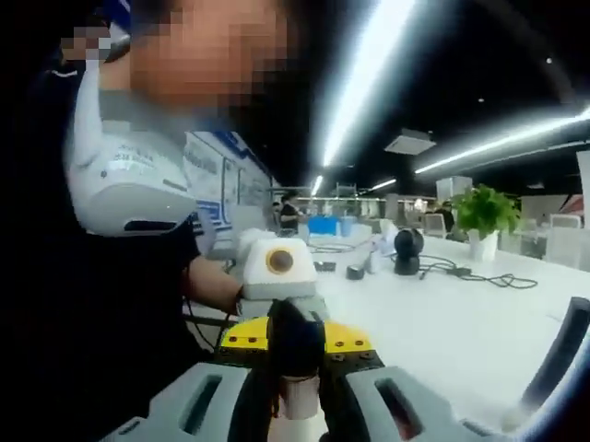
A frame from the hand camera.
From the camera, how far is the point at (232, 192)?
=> Approx. 2.96 meters.
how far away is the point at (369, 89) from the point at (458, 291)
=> Approx. 2.72 meters.
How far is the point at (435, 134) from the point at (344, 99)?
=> Approx. 2.01 meters.
